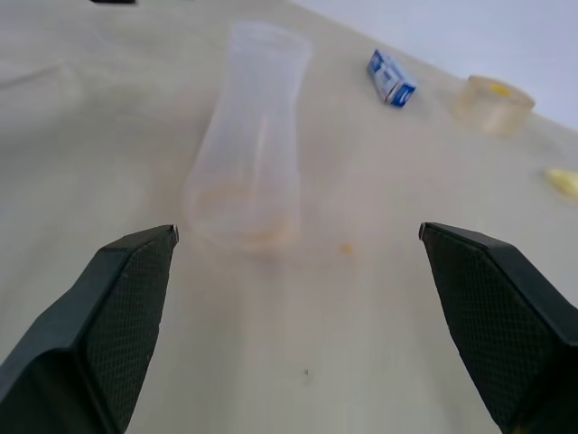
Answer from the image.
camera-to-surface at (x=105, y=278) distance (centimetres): 6.6
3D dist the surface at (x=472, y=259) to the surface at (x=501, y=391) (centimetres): 2.6
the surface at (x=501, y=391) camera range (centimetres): 6.7
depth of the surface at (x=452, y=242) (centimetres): 8.5
